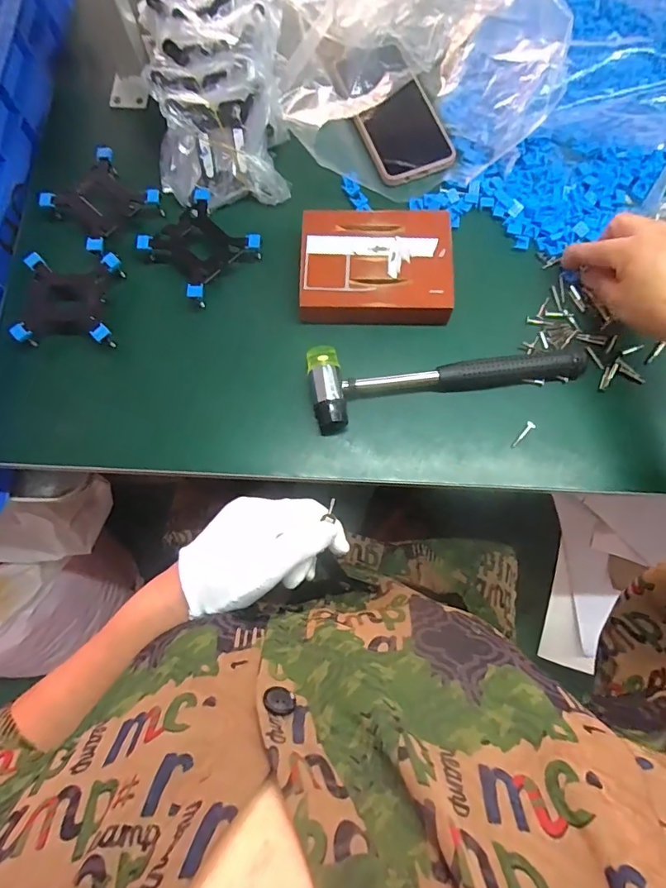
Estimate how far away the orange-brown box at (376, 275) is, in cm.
44.6
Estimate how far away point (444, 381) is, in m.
0.414
